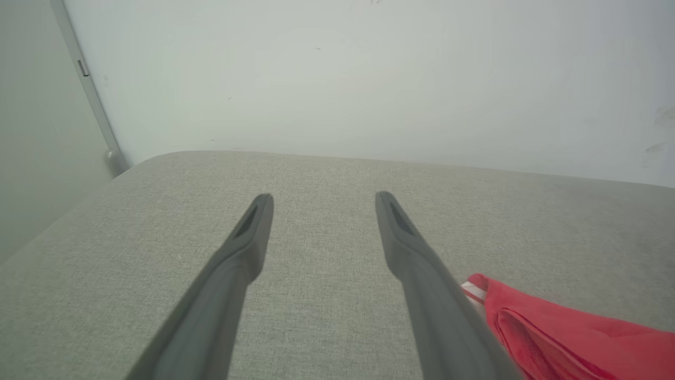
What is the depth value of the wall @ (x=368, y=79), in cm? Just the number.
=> 56.9
